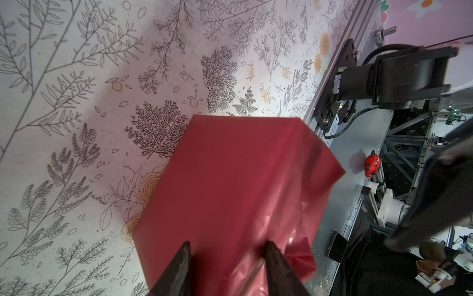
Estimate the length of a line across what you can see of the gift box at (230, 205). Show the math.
Actual size ≈ 15.9 cm
Opposite edges: (147, 203), (324, 209)
Size in the image = √((324 − 147)² + (209 − 203)²) = 177 px
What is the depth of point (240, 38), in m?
0.211
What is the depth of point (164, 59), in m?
0.163
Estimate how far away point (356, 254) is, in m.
0.796
